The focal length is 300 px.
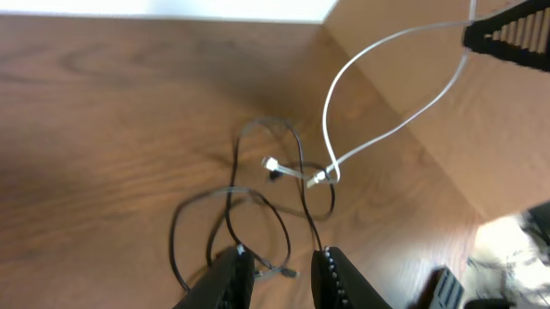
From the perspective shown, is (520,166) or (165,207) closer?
(165,207)

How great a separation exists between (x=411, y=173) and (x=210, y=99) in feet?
1.825

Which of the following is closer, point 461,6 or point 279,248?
point 279,248

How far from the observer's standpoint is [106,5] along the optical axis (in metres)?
0.515

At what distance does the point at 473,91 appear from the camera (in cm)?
78.5

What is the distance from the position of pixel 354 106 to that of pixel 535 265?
10.338ft

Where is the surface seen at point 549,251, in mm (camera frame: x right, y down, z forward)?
(2808, 990, 2956)

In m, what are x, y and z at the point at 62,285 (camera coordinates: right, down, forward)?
(-0.213, 0.132, 0.304)

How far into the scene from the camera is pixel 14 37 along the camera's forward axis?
423 millimetres

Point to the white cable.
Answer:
(325, 121)

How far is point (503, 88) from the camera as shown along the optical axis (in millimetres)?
741

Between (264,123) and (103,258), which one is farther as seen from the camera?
(264,123)

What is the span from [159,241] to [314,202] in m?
0.276

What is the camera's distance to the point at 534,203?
766 millimetres

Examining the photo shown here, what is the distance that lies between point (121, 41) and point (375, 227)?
1.901ft

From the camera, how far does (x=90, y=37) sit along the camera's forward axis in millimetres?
490

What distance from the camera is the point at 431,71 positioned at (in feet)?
2.757

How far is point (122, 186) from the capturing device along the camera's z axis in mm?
388
